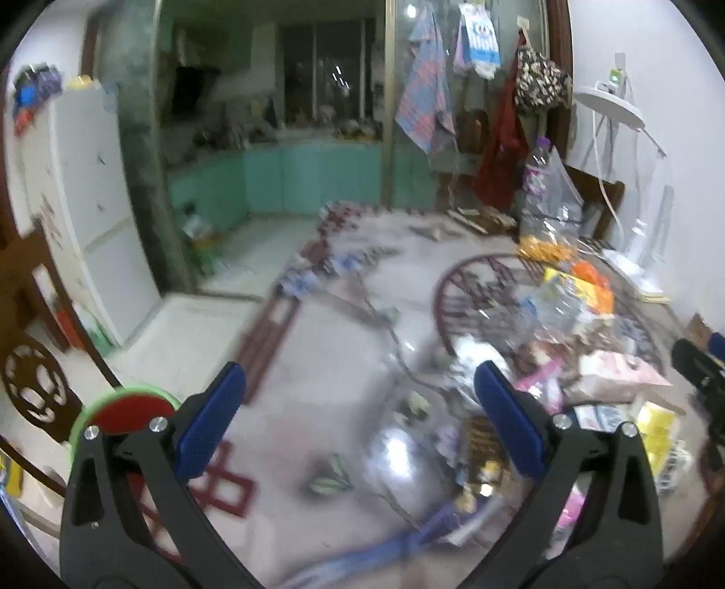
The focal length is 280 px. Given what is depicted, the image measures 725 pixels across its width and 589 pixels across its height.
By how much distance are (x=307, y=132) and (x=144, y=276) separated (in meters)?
2.178

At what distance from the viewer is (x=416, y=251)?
1.662 ft

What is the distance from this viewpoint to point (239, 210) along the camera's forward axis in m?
2.489

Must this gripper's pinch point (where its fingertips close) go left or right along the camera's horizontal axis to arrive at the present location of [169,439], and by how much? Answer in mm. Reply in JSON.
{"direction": "left", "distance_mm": 55}

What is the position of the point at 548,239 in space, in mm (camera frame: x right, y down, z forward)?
(391, -93, 483)

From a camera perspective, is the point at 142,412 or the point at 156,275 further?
the point at 156,275

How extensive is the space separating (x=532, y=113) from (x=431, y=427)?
1131mm

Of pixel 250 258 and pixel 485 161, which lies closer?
pixel 485 161

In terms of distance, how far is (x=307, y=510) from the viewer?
15.6 cm

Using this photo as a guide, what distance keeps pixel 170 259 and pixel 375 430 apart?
5.907ft

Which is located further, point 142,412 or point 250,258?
point 250,258

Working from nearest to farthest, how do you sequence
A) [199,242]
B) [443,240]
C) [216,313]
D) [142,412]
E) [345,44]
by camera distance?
1. [142,412]
2. [443,240]
3. [216,313]
4. [199,242]
5. [345,44]

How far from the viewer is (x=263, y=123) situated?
2.632 meters

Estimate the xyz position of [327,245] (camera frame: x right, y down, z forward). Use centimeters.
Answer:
(-6.3, -7.3, 51.7)

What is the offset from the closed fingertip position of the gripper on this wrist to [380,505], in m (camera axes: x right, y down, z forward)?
(0.015, 0.133, 0.032)

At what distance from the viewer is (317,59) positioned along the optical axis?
2.277m

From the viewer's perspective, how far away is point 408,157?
1084mm

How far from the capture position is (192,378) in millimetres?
1075

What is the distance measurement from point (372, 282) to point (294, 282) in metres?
0.117

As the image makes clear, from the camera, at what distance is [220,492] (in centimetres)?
15.7

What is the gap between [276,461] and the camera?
7.49 inches

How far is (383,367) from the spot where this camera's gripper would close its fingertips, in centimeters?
16.3

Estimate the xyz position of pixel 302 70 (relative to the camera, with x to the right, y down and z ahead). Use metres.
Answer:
(-0.651, -2.353, 2.344)

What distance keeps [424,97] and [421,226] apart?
2.021ft

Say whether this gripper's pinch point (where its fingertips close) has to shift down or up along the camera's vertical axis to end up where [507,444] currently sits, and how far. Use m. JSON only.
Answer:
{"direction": "down", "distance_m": 0.020}

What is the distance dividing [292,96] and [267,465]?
3291 millimetres

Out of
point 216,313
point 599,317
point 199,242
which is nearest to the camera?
point 599,317
